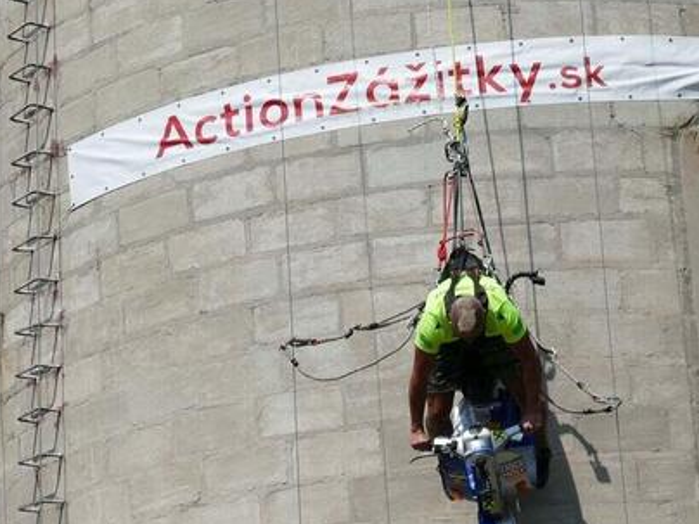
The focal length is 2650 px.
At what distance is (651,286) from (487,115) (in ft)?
4.89

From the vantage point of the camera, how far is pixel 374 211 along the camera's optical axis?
653 inches

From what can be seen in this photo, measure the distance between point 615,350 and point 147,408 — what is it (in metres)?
2.99

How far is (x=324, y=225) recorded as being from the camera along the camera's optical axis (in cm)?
1663

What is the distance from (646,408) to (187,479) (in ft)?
9.43

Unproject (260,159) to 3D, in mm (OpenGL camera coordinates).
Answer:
(-567, 650, -16922)

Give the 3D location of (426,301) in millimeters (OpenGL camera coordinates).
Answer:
(450, -232, -15495)

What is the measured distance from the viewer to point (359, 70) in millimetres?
16894

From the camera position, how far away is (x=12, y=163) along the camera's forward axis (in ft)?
60.2

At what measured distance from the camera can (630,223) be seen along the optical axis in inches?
652

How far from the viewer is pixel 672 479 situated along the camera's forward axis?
16.0 metres

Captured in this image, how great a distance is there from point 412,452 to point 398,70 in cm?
250

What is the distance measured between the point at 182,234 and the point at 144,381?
0.98 meters

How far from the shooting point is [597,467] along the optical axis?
52.3 feet

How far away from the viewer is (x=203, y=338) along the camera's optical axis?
16752 mm

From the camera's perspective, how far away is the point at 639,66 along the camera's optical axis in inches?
666

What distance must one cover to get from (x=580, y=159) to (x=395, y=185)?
46.2 inches

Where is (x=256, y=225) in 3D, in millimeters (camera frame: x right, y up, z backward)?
(-586, 230, -16806)
